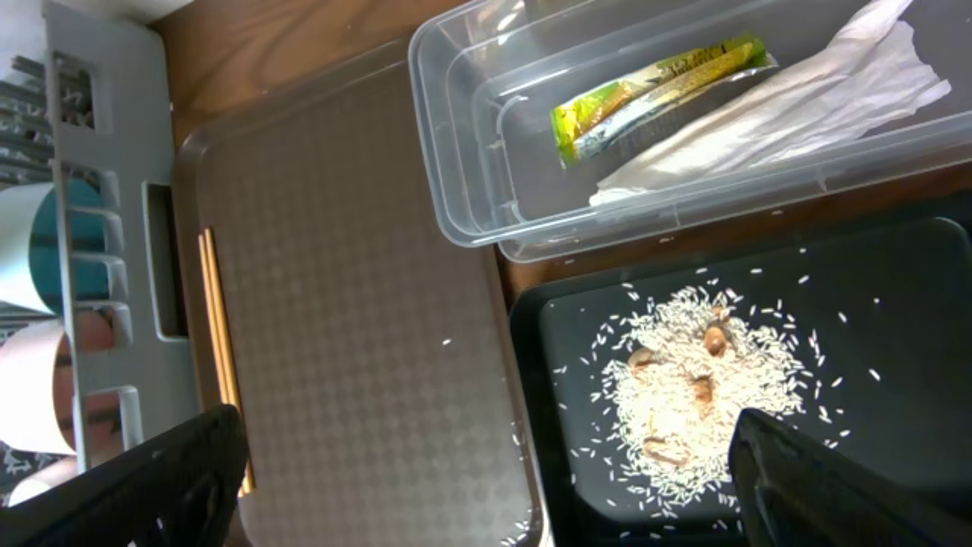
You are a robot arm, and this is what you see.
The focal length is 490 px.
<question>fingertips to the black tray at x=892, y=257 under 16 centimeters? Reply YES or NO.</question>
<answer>NO.</answer>
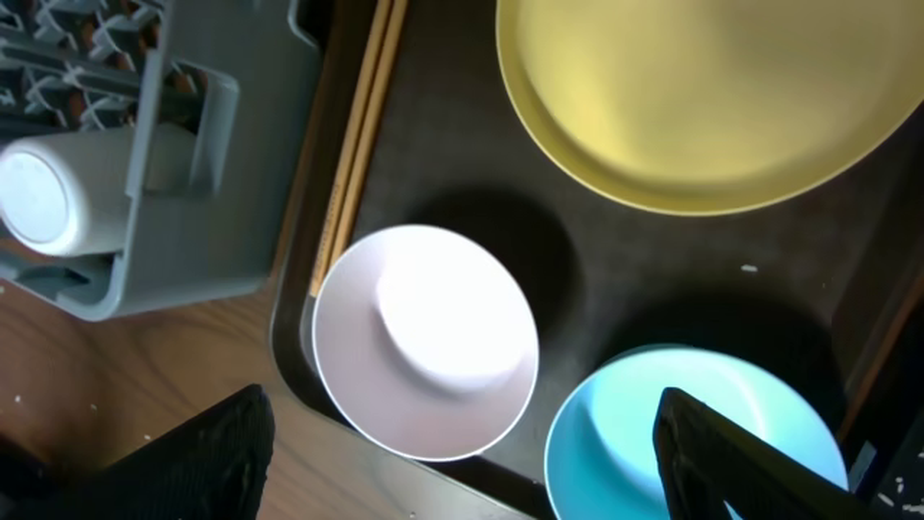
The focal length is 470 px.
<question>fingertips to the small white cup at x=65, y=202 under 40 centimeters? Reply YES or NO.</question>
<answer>YES.</answer>
